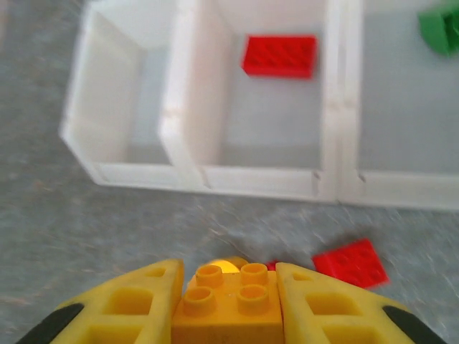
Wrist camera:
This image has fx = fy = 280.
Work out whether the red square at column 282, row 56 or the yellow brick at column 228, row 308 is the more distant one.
Of the two, the red square at column 282, row 56 and the yellow brick at column 228, row 308, the farther is the red square.
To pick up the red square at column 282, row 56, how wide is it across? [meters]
Edge to edge, the red square at column 282, row 56 spans 0.035 m.
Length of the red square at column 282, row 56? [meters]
Judging from the image, the red square at column 282, row 56 is about 0.064 m long.
